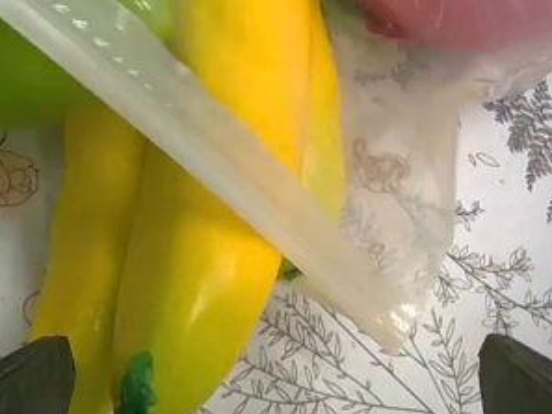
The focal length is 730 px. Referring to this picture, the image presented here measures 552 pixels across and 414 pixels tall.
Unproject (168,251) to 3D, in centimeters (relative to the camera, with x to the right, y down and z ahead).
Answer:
(-2.1, 0.9, 14.4)

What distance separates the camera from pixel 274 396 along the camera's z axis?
8.09 inches

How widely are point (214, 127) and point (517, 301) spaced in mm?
147

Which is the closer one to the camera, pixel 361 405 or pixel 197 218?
pixel 197 218

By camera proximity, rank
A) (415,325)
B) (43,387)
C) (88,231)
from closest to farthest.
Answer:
(43,387) < (88,231) < (415,325)

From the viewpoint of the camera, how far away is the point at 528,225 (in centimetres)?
25.1

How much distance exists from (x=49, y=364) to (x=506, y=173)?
0.176 m

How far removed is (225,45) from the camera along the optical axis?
0.489ft

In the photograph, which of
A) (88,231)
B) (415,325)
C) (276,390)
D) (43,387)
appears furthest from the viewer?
(415,325)

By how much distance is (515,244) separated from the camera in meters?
0.247

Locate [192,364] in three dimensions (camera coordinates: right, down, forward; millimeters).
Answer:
(-16, 31, 141)

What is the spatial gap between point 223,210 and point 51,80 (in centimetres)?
4.4

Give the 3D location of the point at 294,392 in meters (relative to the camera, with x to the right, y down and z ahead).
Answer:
(0.005, 0.054, 0.208)

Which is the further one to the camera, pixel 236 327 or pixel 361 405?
pixel 361 405

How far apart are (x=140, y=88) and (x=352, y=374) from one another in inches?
4.80

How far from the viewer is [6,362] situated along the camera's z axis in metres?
0.124

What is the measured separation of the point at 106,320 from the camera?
0.161 meters

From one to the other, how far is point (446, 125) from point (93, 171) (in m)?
0.132

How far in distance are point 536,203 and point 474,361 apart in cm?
6.3

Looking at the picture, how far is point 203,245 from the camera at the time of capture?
142mm

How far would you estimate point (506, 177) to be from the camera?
0.253 meters

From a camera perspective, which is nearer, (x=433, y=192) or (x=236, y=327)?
(x=236, y=327)

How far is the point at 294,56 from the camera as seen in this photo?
0.158m
